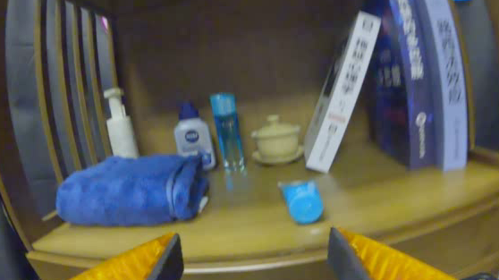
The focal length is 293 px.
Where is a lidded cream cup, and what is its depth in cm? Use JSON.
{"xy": [275, 140], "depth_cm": 44.1}
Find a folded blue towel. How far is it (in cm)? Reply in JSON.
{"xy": [131, 192], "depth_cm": 27.4}
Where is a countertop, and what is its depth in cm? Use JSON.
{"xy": [391, 194], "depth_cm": 27.4}
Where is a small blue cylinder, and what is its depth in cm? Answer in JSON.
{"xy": [302, 201], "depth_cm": 25.0}
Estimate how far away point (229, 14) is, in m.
0.52
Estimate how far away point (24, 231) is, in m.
0.22
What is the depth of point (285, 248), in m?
0.21
